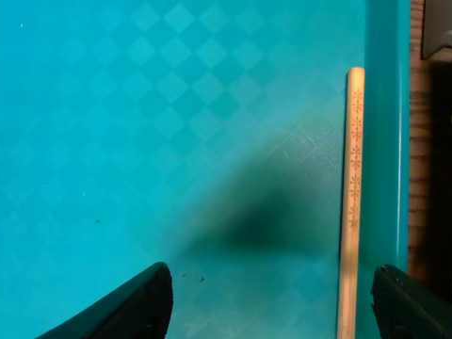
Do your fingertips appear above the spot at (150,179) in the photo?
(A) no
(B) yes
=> (A)
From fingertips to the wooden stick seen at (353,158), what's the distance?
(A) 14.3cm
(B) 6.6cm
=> (B)
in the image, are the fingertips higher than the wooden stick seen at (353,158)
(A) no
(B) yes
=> (A)
